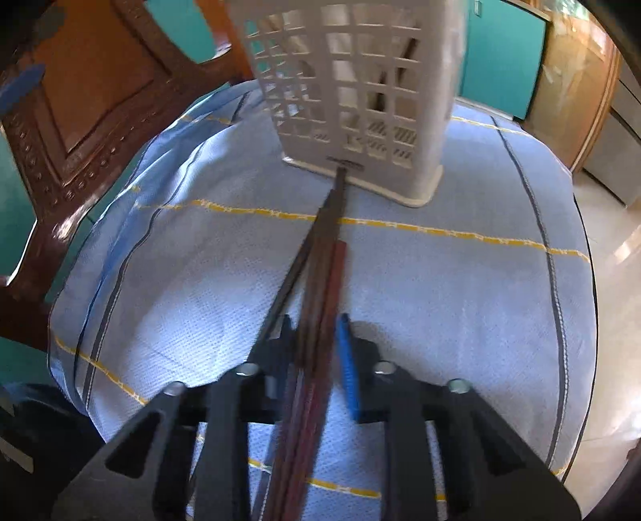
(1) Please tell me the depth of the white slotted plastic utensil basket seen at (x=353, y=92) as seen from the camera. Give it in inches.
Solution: ~4.5 in.
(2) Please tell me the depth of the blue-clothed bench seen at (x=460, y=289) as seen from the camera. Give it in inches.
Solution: ~4.9 in.
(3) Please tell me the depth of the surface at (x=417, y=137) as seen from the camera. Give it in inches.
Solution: ~4.6 in.
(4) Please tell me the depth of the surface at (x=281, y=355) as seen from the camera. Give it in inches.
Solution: ~3.4 in.
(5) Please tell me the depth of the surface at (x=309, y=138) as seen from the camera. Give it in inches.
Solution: ~6.6 in.
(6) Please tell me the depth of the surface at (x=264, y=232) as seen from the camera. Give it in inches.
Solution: ~6.5 in.
